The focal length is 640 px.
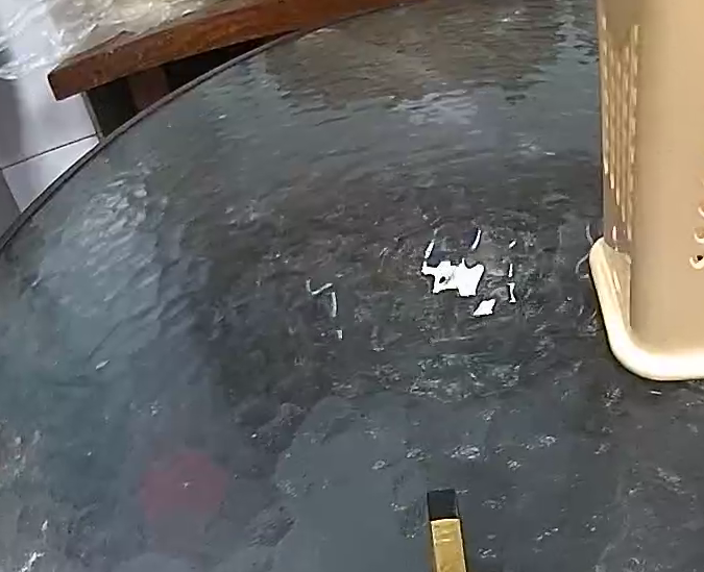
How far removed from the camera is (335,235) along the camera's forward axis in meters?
0.238

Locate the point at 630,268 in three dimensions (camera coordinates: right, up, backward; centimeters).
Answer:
(6.7, 0.6, -14.7)

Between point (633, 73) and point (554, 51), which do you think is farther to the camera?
point (554, 51)

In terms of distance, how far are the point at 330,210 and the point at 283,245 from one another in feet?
0.082

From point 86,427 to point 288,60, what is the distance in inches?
12.39

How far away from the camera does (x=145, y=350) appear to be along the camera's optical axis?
0.693ft

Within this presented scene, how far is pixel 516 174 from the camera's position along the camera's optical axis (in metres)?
0.248

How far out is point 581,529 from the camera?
12.6 centimetres

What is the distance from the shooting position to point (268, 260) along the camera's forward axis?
0.770 ft

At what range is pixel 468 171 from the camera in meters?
0.256

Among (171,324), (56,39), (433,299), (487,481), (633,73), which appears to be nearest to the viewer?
(633,73)

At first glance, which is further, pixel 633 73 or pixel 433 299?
pixel 433 299

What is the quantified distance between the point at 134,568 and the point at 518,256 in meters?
0.149

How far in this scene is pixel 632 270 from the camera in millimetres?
145

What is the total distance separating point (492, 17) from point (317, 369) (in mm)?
357

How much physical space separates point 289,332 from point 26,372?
10.8 centimetres

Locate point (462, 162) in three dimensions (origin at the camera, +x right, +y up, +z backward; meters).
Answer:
(0.044, 0.053, -0.263)

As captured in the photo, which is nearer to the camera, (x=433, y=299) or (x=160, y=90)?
(x=433, y=299)

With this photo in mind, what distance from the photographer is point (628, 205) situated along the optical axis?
0.459 ft

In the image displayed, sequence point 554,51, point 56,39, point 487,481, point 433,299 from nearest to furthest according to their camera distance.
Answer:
point 487,481, point 433,299, point 554,51, point 56,39

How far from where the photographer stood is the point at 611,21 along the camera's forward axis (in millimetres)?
130

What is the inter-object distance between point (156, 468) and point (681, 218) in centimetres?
14.8

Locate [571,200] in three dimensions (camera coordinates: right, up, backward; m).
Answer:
(0.079, 0.034, -0.226)
